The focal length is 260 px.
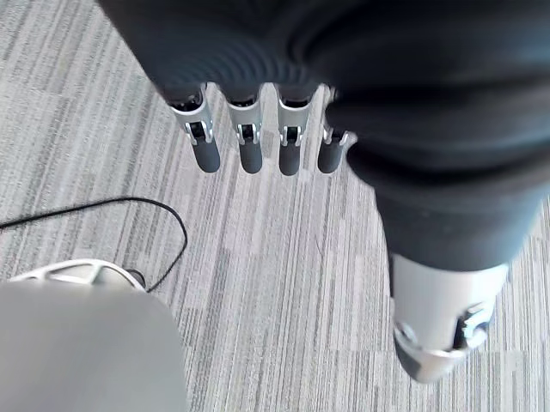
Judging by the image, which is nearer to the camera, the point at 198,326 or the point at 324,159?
the point at 324,159

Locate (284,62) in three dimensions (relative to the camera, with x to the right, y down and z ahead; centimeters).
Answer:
(0.1, -3.4, 5.9)

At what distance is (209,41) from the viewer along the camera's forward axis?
5.6cm

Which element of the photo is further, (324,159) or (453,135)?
(324,159)

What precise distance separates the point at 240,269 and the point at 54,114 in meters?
0.47

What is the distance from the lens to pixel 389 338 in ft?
2.54

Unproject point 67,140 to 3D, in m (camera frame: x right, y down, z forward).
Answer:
(-0.408, -0.140, 0.494)

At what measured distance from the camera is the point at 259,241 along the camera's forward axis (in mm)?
637

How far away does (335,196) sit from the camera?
0.75 metres

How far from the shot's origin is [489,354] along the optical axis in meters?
0.90

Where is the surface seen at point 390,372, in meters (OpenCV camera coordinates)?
(0.315, 0.460, 0.757)

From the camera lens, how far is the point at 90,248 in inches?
19.20

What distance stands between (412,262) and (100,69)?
0.69 meters

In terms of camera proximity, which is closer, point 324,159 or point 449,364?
point 449,364

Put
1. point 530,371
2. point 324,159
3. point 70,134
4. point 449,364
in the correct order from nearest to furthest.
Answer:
point 449,364
point 324,159
point 70,134
point 530,371

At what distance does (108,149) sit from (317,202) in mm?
498

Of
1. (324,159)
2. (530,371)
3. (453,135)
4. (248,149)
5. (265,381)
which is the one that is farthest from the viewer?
(530,371)

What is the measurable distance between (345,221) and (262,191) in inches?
10.54

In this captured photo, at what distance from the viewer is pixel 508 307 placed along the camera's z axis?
959mm

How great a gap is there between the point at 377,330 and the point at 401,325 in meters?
0.76

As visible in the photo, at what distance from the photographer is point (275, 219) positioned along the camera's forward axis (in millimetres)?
663

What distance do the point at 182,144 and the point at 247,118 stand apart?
487 millimetres

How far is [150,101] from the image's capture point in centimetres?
56.4
